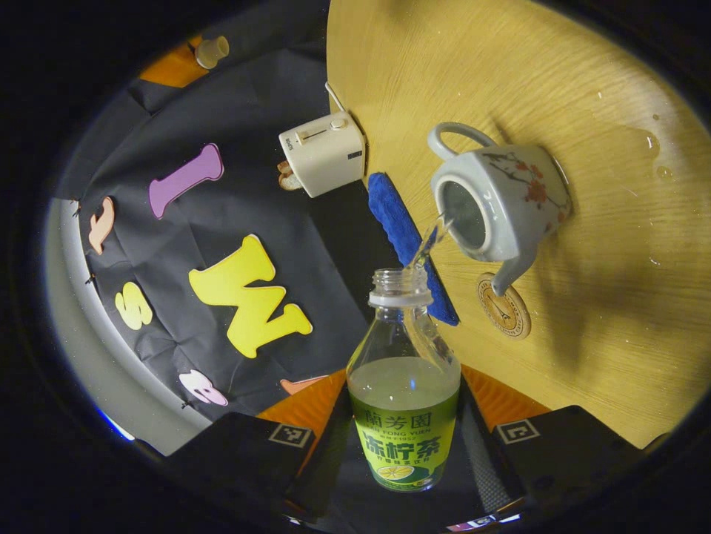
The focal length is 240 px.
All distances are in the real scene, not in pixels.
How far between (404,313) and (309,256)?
51.3 centimetres

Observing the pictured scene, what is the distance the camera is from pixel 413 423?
8.5 centimetres

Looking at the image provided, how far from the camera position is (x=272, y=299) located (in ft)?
1.999

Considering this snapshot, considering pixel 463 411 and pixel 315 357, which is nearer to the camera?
pixel 463 411

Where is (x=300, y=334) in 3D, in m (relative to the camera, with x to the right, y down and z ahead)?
(-0.163, 0.215, 0.631)

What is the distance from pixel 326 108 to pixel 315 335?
71.8cm

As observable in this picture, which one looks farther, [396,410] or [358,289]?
[358,289]

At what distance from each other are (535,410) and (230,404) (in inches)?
39.98

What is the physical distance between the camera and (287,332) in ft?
2.058

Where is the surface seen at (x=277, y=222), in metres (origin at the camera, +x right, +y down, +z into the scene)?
(-0.207, -0.128, 0.581)

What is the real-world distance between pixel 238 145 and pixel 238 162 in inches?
2.33

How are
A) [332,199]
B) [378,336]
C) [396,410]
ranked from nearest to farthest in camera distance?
[396,410]
[378,336]
[332,199]

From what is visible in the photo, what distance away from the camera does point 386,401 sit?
0.298ft

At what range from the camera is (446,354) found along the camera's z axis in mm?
103

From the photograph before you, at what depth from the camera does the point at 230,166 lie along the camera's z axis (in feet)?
1.822

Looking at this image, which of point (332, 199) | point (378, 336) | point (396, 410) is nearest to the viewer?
point (396, 410)

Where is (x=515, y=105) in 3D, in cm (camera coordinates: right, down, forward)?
(8.8, -11.3, 8.3)

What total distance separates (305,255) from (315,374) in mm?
414

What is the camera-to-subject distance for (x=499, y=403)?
0.075m

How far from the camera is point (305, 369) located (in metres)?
0.654

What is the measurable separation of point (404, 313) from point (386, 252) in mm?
506

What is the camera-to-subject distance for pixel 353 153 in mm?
396

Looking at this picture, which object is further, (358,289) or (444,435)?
(358,289)
